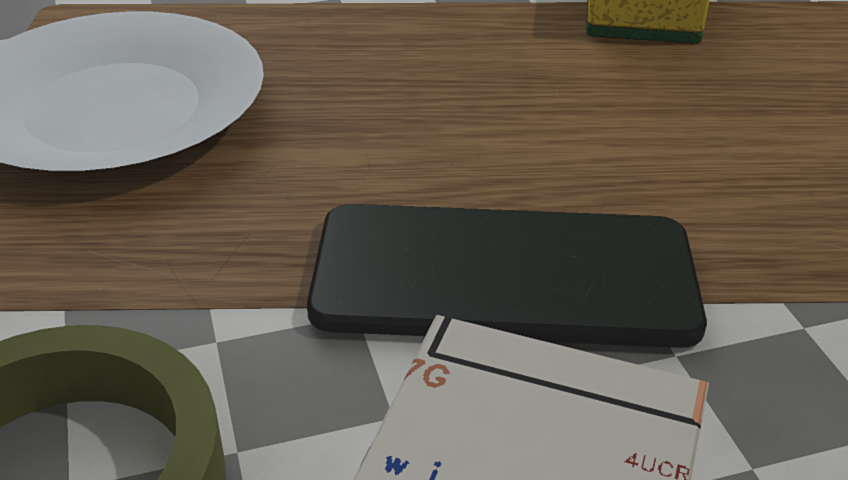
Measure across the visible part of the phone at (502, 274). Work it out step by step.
Real span ≈ 14.3 cm
Opposite edges: (315, 266), (698, 283)
Span in the image = √((698 - 315)² + (283 - 266)²) = 383 px
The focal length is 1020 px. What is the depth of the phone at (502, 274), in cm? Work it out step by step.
Distance = focal length · real span / span in the image = 1020 · 14.3 / 383 = 38.1 cm
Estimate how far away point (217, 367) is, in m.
0.354
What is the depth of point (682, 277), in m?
0.379
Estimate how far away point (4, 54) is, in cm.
49.4
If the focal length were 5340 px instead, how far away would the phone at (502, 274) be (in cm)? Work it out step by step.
Distance = focal length · real span / span in the image = 5340 · 14.3 / 383 = 199.4 cm
